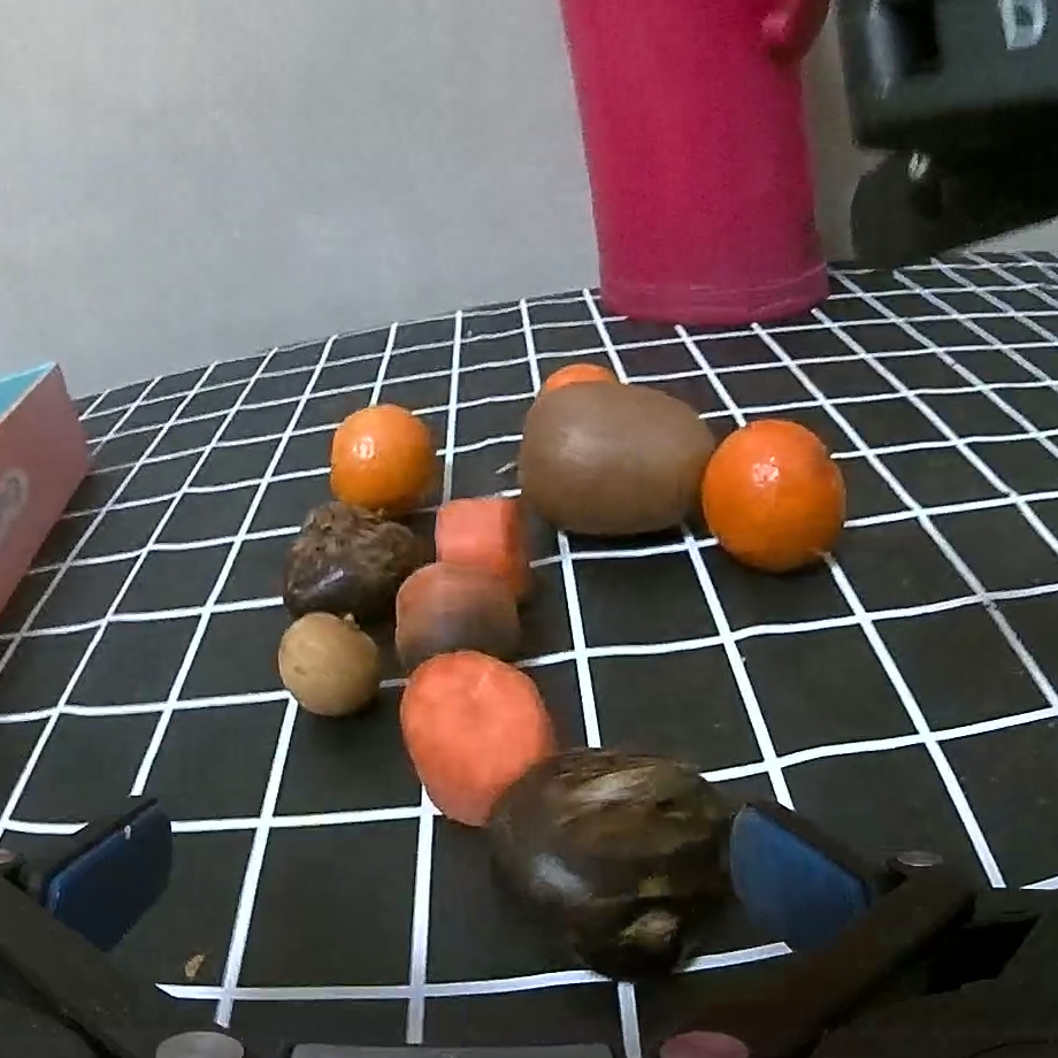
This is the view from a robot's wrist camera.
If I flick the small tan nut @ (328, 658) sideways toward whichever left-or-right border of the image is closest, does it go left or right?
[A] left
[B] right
A
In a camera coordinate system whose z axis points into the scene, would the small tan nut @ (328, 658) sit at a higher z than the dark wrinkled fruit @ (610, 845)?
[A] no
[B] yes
B
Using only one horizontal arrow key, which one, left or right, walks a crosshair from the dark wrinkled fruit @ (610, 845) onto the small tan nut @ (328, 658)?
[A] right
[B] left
B
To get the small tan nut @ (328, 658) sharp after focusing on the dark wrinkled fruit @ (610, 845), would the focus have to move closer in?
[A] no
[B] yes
A
